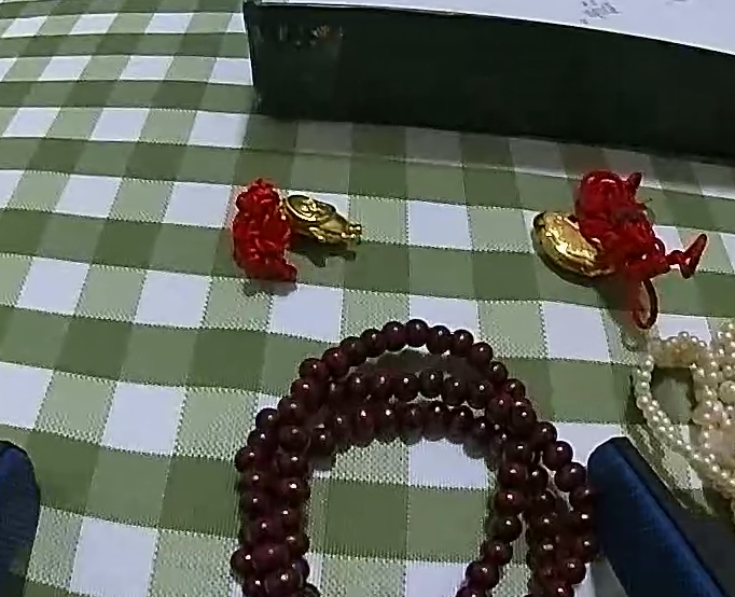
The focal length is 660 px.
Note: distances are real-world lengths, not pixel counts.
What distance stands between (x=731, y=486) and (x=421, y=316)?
2.86 inches

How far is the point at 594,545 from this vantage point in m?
0.106

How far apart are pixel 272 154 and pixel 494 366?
8.0 centimetres

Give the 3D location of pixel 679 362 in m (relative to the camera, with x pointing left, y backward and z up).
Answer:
(-0.066, -0.129, -0.014)

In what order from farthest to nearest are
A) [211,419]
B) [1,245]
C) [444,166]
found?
[444,166], [1,245], [211,419]

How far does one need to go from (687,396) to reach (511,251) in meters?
0.052

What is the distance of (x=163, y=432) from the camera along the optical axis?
118mm

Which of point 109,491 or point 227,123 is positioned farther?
point 227,123

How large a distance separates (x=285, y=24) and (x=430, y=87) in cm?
4.1

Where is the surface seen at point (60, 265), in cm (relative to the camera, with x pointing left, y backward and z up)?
(6.9, -14.0, 0.7)

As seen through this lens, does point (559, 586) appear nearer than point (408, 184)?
Yes

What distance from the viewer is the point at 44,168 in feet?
0.520

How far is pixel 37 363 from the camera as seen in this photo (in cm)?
12.4

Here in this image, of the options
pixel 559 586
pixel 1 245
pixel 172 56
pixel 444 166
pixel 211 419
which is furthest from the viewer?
pixel 172 56

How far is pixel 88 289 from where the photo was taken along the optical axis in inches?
5.37

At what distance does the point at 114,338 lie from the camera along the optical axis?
12.9 cm

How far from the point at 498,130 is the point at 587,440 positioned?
0.092m

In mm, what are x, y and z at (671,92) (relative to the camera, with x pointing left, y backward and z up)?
(-84, -162, 55)

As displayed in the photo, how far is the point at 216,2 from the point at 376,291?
139 millimetres

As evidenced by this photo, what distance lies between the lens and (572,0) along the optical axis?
0.233m

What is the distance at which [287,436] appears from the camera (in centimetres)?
11.5

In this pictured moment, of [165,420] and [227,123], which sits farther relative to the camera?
[227,123]

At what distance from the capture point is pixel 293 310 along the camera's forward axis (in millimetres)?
137
